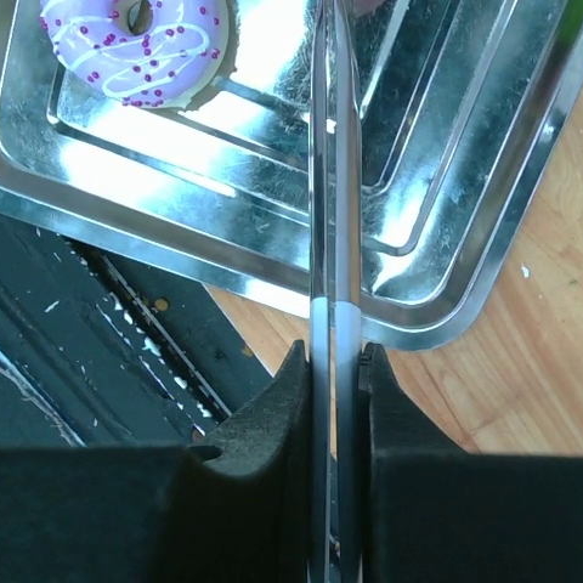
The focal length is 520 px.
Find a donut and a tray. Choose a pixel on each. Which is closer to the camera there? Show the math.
Donut: at (150, 67), depth ~ 20.0 cm
Tray: at (171, 185), depth ~ 24.1 cm
Comparison: 20.0 < 24.1
Closer: donut
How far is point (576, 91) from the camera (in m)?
0.23
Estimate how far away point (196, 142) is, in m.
0.24
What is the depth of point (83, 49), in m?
0.20
